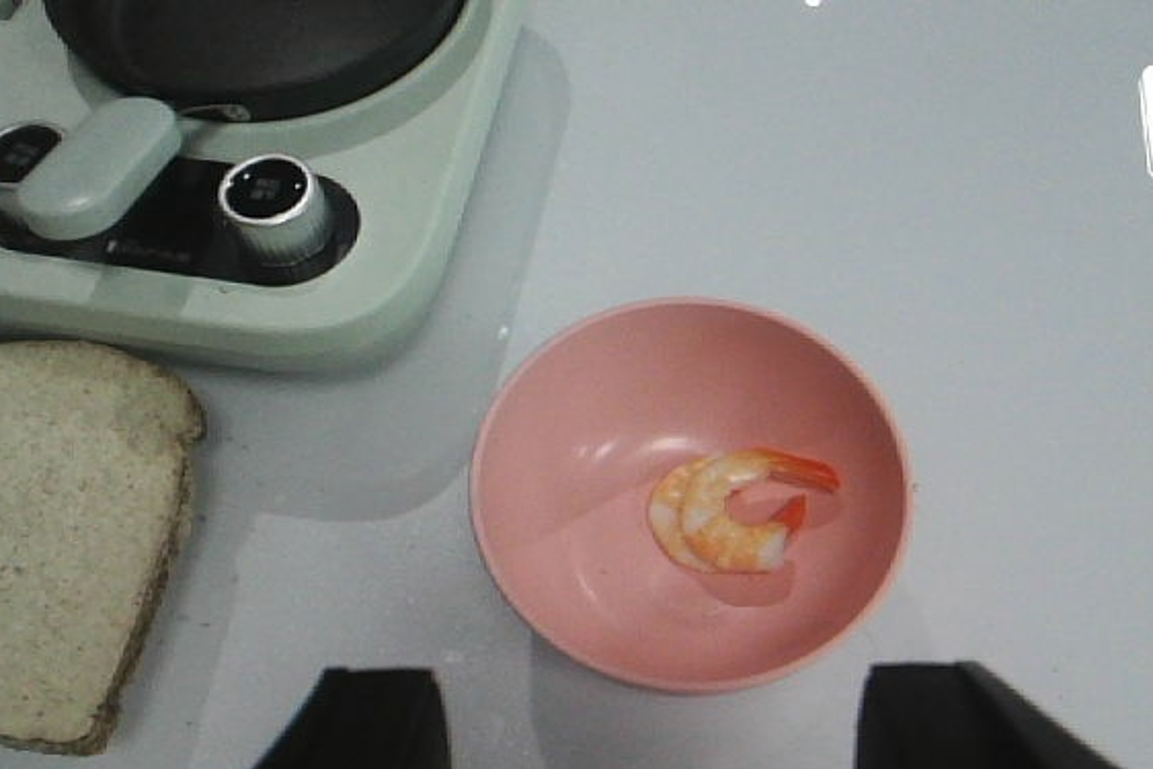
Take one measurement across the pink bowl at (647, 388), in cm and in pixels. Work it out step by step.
Actual span ≈ 13.3 cm
Opposite edges: (472, 496), (909, 496)
Apparent span = 909 - 472 = 437 px
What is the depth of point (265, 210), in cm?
33.2
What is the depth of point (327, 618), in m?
0.350
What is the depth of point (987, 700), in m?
0.097
